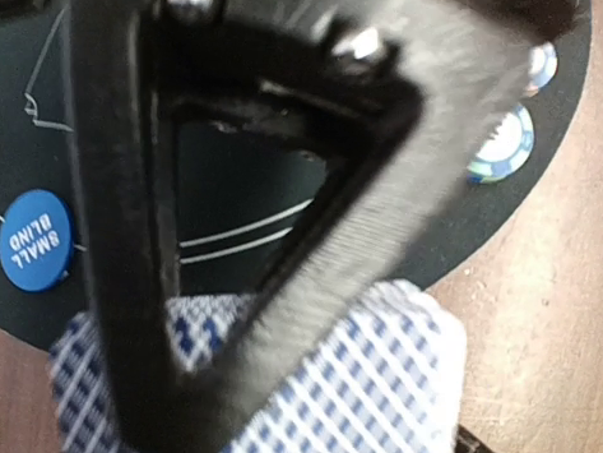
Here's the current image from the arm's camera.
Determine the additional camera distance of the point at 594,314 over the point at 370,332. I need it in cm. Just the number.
9.0

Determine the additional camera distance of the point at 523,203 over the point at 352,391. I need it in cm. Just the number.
10.1

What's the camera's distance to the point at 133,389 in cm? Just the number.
5.4

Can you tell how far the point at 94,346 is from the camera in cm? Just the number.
5.7

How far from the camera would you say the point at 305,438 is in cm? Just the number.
6.1

